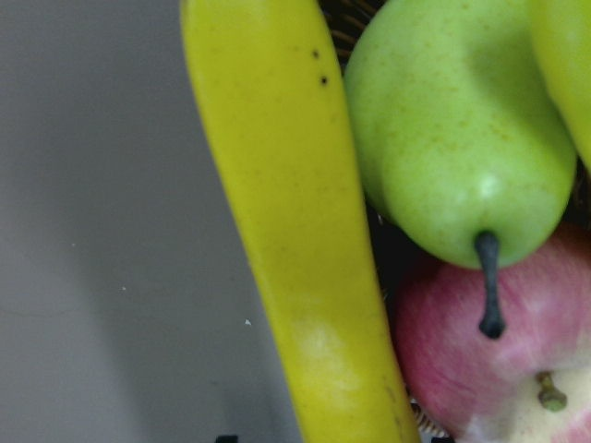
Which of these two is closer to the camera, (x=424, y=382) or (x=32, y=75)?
(x=424, y=382)

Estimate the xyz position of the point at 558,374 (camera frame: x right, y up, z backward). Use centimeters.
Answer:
(7.8, -4.6, -12.7)

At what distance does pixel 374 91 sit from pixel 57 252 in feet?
0.569

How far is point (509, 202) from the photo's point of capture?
0.085m

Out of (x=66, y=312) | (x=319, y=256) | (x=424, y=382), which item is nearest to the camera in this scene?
(x=319, y=256)

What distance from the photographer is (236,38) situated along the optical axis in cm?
8.8

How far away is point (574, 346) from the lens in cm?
11.7

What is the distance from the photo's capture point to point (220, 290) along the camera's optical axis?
0.210m

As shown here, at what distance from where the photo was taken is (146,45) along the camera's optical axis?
6.56 inches

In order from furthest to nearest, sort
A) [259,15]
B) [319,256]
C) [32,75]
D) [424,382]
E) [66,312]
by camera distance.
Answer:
[66,312]
[32,75]
[424,382]
[319,256]
[259,15]

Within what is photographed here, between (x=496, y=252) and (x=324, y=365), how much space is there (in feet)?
0.210

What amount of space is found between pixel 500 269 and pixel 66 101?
0.578 feet

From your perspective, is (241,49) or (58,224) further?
(58,224)

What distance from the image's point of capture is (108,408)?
0.808 ft

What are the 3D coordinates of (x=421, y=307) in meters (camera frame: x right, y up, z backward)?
(0.040, -0.028, -0.136)

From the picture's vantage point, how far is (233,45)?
0.290ft

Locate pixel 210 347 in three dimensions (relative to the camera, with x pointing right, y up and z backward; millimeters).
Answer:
(-45, -67, -225)

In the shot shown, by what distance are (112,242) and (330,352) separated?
12.9 centimetres

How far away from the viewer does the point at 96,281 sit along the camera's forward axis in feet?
0.696

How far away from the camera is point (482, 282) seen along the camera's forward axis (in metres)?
0.125

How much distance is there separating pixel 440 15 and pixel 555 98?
0.125 feet

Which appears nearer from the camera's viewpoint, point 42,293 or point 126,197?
point 126,197

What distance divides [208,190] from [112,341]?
0.105m
